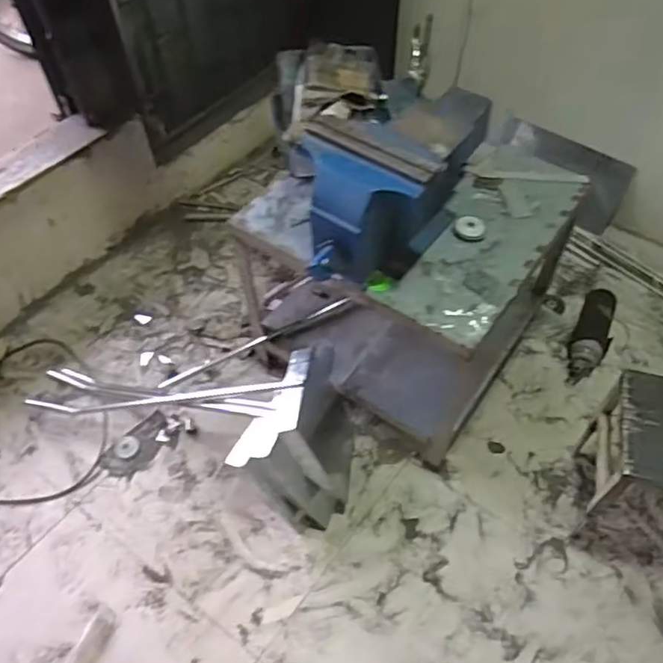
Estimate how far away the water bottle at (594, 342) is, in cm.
182.2
